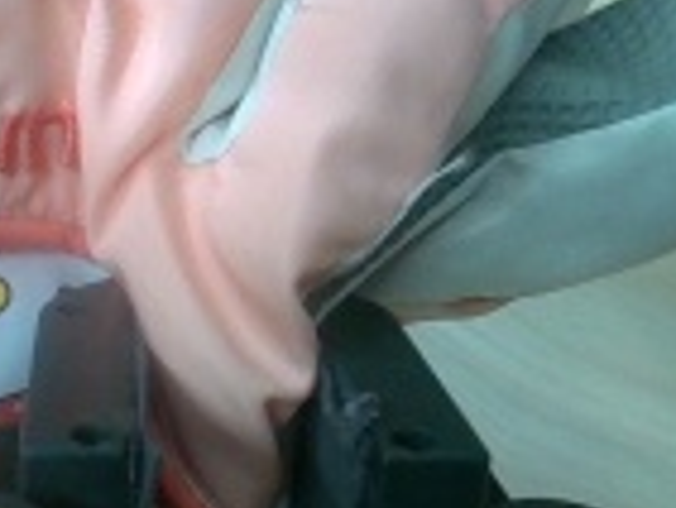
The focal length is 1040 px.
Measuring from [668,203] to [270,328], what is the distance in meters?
0.034

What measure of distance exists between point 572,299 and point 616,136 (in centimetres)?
18.2

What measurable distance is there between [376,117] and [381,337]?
2.1 centimetres

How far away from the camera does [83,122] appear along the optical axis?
9.1cm

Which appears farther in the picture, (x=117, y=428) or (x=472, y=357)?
(x=472, y=357)

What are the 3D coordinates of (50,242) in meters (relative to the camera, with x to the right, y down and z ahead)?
(-0.027, -0.001, 0.096)

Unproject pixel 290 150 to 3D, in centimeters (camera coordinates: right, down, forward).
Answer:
(-0.4, -0.8, 8.6)

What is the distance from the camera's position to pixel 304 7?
0.275 feet

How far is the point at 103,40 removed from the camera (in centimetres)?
8.9

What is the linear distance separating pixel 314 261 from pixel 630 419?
0.177 meters

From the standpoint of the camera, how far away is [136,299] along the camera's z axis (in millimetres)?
94

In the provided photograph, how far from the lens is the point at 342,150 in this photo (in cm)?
8.5

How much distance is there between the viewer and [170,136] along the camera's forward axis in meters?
0.091

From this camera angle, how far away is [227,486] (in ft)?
0.309

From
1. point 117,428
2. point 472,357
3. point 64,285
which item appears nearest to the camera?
point 117,428

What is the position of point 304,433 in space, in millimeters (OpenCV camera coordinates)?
(-3, 16, 93)

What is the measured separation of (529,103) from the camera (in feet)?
0.313

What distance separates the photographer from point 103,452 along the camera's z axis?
0.233ft

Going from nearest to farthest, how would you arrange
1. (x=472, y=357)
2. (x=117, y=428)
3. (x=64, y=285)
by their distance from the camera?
(x=117, y=428)
(x=64, y=285)
(x=472, y=357)

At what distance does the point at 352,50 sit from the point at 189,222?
0.068ft

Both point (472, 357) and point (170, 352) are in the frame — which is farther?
point (472, 357)
